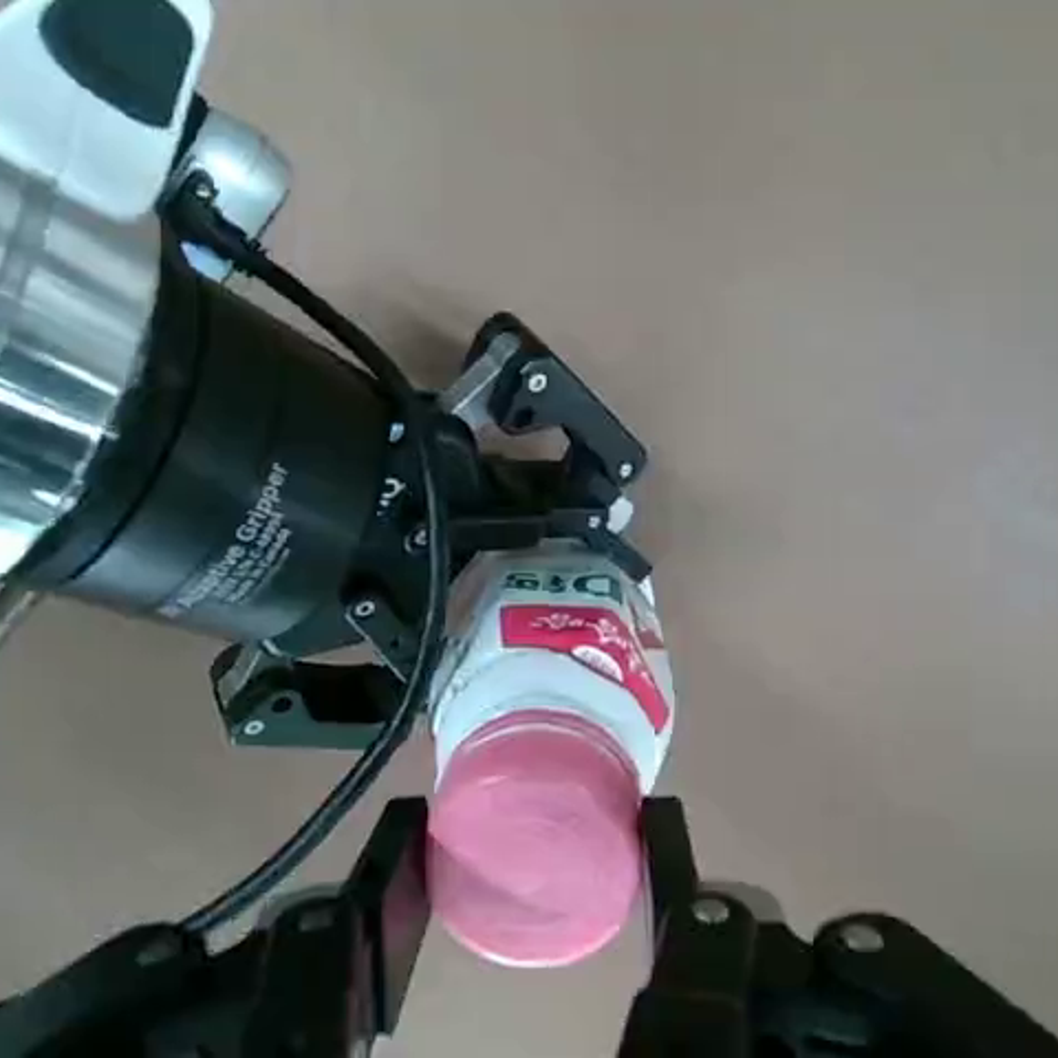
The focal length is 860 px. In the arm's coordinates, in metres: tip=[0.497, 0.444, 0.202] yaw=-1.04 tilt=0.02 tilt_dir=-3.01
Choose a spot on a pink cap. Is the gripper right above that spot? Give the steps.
Pink cap: pixel (532, 849)
Where the gripper would land: (540, 831)
Error right in the picture ≈ -0.001 m
Error up in the picture ≈ 0.002 m
Picture right, in the arm's axes = (cos(yaw), sin(yaw)) = (cos(-1.04), sin(-1.04)) = (0.506, -0.862)
Picture up, in the arm's axes = (-sin(yaw), cos(yaw)) = (0.862, 0.506)
Move = error right * picture right + error up * picture up = -0.001 * (0.506, -0.862) + 0.002 * (0.862, 0.506) = (0.001, 0.002) m
Target = tip + move = (0.497, 0.444) + (0.001, 0.002) = (0.498, 0.446) m
Distance to move = sqrt(0.001^2 + 0.002^2) = 0.002 m
Lined up (within 0.02 m)? 0.002 < 0.02, so yes
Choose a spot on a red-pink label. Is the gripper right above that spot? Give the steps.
Red-pink label: pixel (596, 638)
Where the gripper would land: (540, 831)
Error right in the picture ≈ 0.010 m
Error up in the picture ≈ 0.025 m
Picture right, in the arm's axes = (cos(yaw), sin(yaw)) = (cos(-1.04), sin(-1.04)) = (0.506, -0.862)
Picture up, in the arm's axes = (-sin(yaw), cos(yaw)) = (0.862, 0.506)
Move = error right * picture right + error up * picture up = 0.010 * (0.506, -0.862) + 0.025 * (0.862, 0.506) = (0.027, 0.004) m
Target = tip + move = (0.497, 0.444) + (0.027, 0.004) = (0.524, 0.448) m
Distance to move = sqrt(0.027^2 + 0.004^2) = 0.027 m
Lined up (within 0.02 m)? 0.027 >= 0.02, so no
